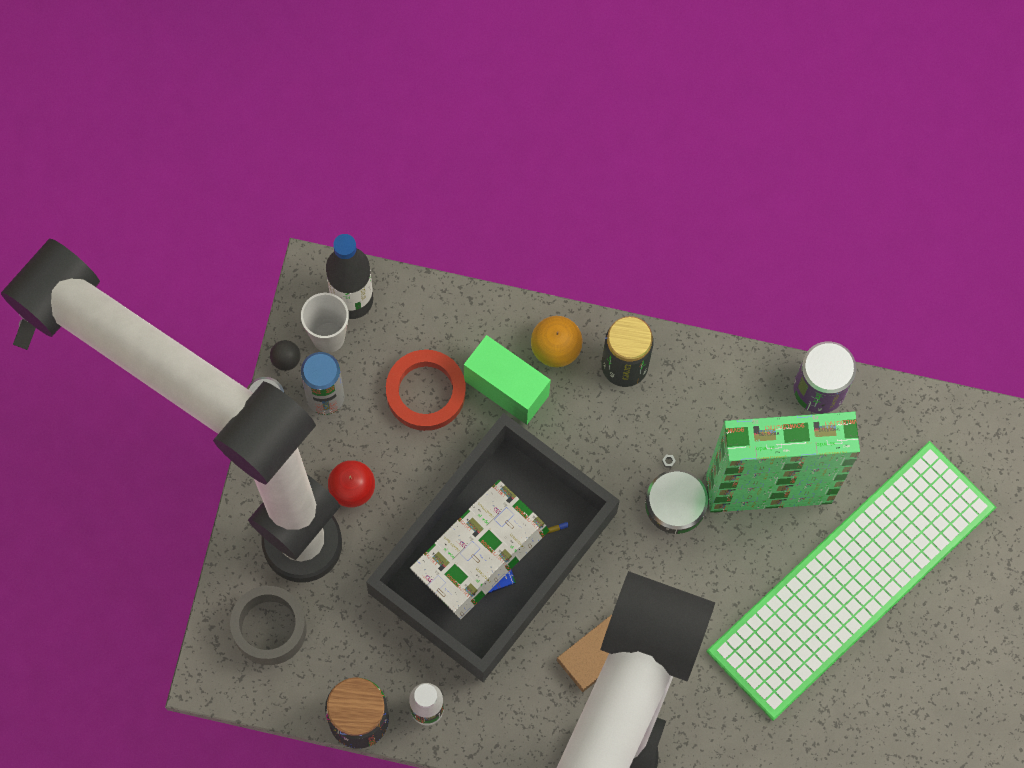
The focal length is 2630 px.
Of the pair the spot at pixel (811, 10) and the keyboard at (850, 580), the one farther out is the spot at pixel (811, 10).
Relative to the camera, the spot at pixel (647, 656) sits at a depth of 2.83 metres.
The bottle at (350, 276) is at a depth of 3.56 metres.
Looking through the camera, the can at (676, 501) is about 3.61 metres away.
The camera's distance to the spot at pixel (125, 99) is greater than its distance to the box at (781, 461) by 1.22 metres.
